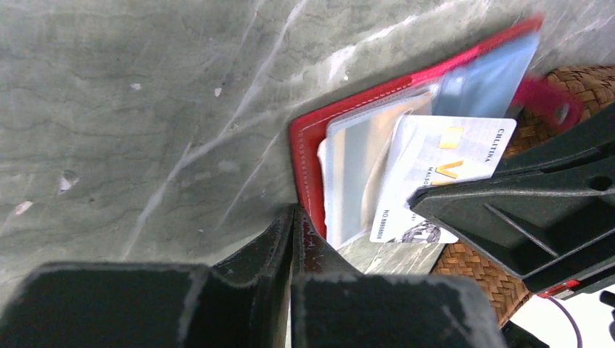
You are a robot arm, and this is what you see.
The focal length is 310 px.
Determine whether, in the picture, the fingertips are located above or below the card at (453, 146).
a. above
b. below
b
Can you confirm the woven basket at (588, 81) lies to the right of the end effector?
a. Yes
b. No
a
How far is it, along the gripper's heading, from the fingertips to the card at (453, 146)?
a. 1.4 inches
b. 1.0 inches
b
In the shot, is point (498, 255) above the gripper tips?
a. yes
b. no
b
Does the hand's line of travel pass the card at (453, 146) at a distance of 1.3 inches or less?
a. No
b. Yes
a
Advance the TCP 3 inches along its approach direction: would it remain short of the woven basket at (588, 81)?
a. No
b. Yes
b
